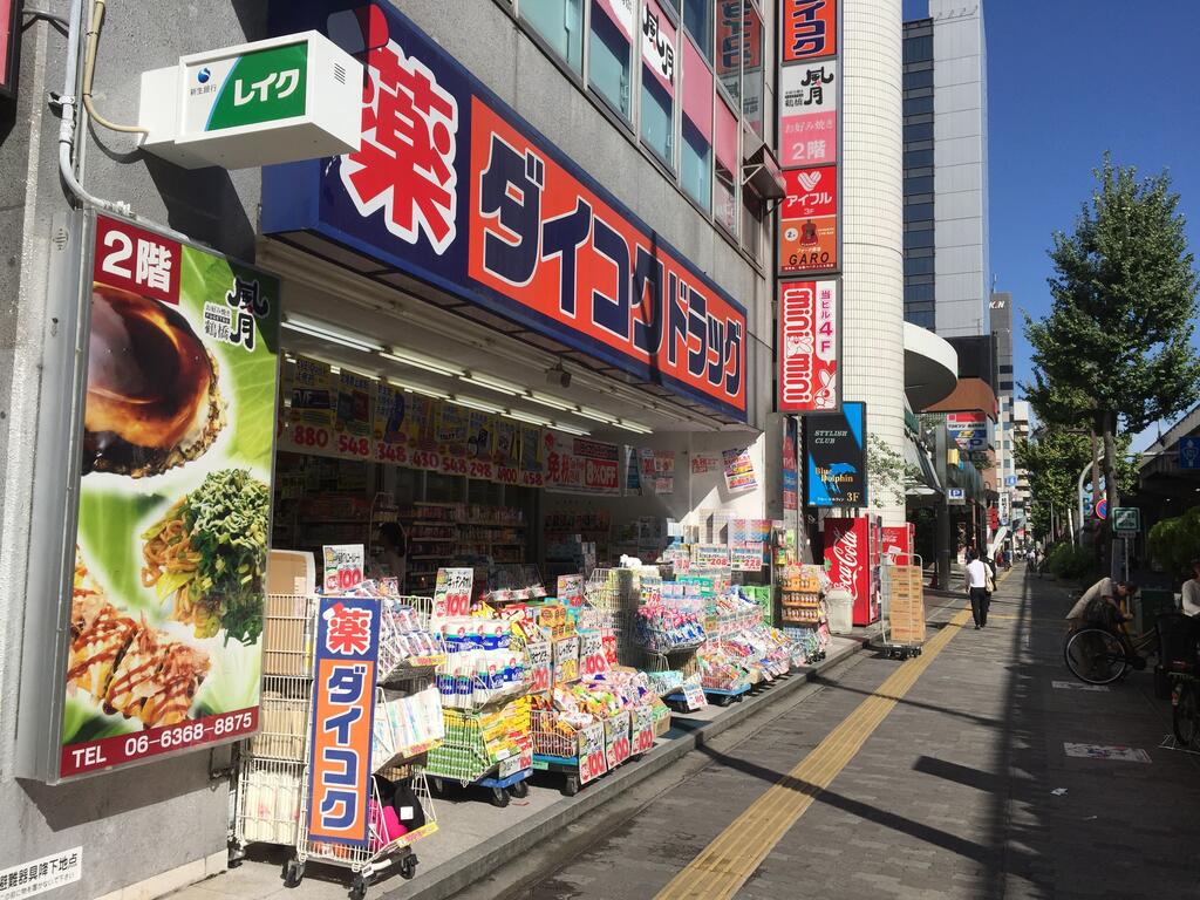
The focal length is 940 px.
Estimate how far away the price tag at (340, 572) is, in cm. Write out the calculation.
Endpoints: (340, 544), (340, 595)
True size ≈ 32.9 cm
Size in pixels = 595 - 544 = 51 px
Depth = focal length · true size / size in pixels = 940 · 32.9 / 51 = 606.4 cm
